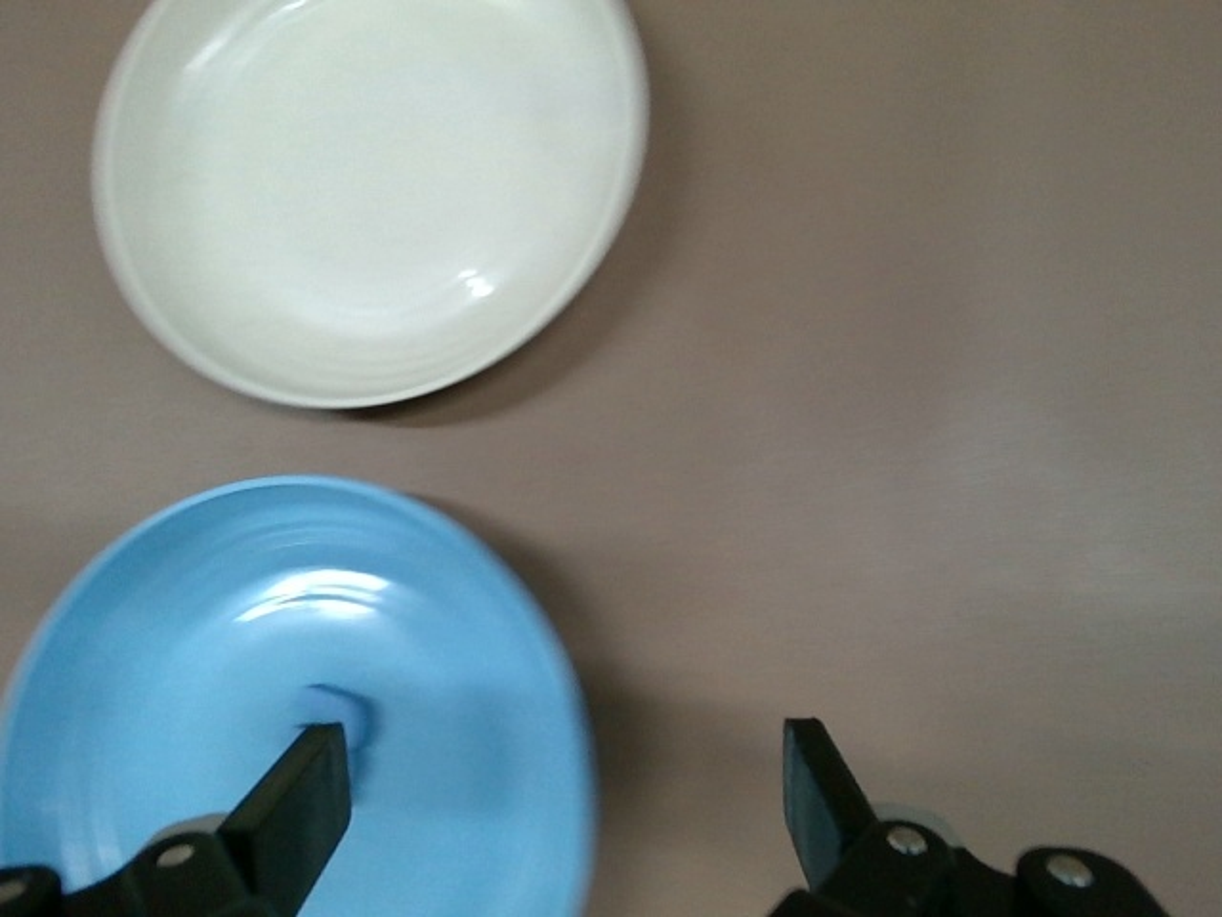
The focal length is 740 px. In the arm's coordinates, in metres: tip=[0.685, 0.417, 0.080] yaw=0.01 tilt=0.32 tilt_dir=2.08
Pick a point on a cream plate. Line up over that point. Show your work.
Cream plate: at (354, 195)
Going straight down, the gripper lands at: (619, 682)
Offset right in the image: about -0.096 m
Offset up in the image: about 0.178 m
Image right, in the arm's axes = (cos(yaw), sin(yaw)) = (cos(0.01), sin(0.01)) = (1.000, 0.010)
Image up, in the arm's axes = (-sin(yaw), cos(yaw)) = (-0.010, 1.000)
Move = offset right * image right + offset up * image up = -0.096 * (1.000, 0.010) + 0.178 * (-0.010, 1.000) = (-0.098, 0.177) m
New position = tip + move = (0.685, 0.417) + (-0.098, 0.177) = (0.587, 0.594) m
Length of the move = sqrt((-0.098)^2 + 0.177^2) = 0.202 m
Lined up already (within 0.02 m)? 0.202 >= 0.02, so no
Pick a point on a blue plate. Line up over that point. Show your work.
Blue plate: at (270, 606)
Going straight down, the gripper lands at: (619, 682)
Offset right in the image: about -0.117 m
Offset up in the image: about 0.026 m
Image right, in the arm's axes = (cos(yaw), sin(yaw)) = (cos(0.01), sin(0.01)) = (1.000, 0.010)
Image up, in the arm's axes = (-sin(yaw), cos(yaw)) = (-0.010, 1.000)
Move = offset right * image right + offset up * image up = -0.117 * (1.000, 0.010) + 0.026 * (-0.010, 1.000) = (-0.117, 0.025) m
New position = tip + move = (0.685, 0.417) + (-0.117, 0.025) = (0.568, 0.442) m
Length of the move = sqrt((-0.117)^2 + 0.025^2) = 0.120 m
Lined up already (within 0.02 m)? 0.120 >= 0.02, so no
